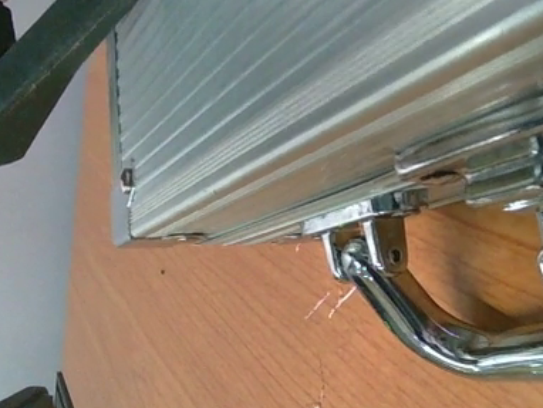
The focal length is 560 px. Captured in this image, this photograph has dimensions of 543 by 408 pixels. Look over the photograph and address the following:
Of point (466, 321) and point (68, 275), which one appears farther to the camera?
point (68, 275)

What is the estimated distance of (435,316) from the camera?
113 mm

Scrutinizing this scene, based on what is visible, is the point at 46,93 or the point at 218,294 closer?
the point at 46,93

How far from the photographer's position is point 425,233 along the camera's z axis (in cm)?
13.7

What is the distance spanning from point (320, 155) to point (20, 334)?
557 mm

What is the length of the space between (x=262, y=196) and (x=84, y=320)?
40.8 cm

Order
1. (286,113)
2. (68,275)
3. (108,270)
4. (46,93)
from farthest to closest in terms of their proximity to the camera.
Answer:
1. (68,275)
2. (108,270)
3. (46,93)
4. (286,113)

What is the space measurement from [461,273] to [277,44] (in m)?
0.073

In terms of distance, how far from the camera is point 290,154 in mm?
83

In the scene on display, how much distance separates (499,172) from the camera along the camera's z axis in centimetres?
7.1

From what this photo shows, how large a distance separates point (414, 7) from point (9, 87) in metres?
0.109

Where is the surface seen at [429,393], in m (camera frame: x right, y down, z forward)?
(0.039, 0.047, 0.134)

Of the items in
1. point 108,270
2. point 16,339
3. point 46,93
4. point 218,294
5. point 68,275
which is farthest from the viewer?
point 16,339

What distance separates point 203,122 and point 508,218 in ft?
0.218

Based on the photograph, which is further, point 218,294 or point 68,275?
point 68,275

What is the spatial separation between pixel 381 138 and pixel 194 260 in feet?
0.658

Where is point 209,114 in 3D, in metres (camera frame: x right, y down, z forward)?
(-0.011, -0.016, 0.103)

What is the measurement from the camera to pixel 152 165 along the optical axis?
4.92 inches

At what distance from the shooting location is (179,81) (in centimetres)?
11.3

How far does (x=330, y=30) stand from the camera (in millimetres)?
73

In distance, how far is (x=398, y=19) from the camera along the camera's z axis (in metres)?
0.062

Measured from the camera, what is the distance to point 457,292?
127mm

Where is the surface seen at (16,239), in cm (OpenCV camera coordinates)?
(-23.2, 3.3, 52.8)
